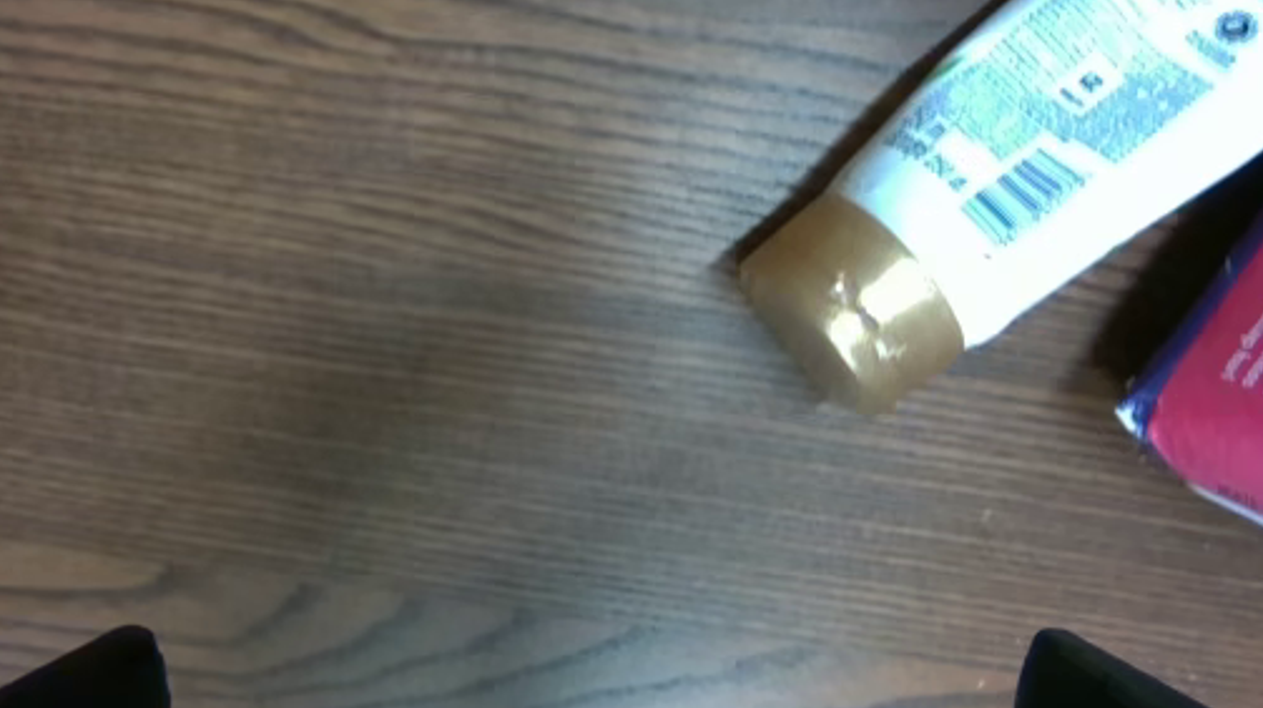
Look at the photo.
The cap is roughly 4.4 cm across.
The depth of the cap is 17.0 cm.
